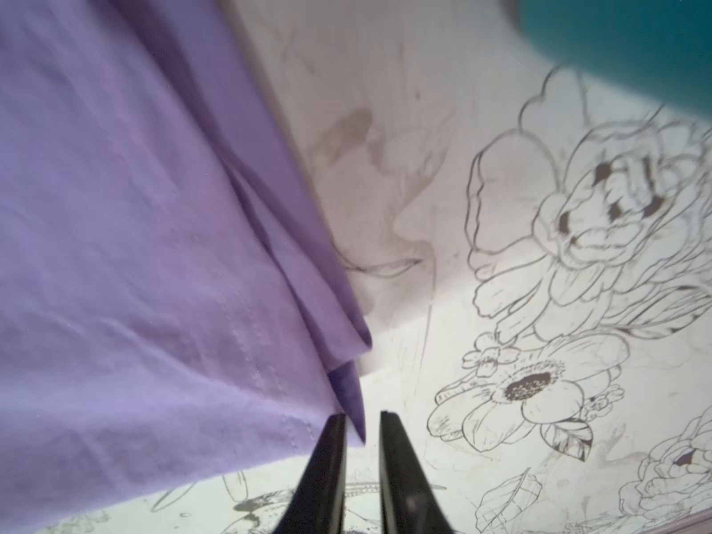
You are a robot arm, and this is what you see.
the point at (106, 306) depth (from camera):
8.3 centimetres
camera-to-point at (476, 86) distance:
8.4 centimetres
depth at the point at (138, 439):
10.5 centimetres
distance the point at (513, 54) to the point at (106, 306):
12.9 centimetres
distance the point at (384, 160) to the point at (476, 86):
3.2 centimetres
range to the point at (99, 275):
8.0 centimetres
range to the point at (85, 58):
6.6 centimetres
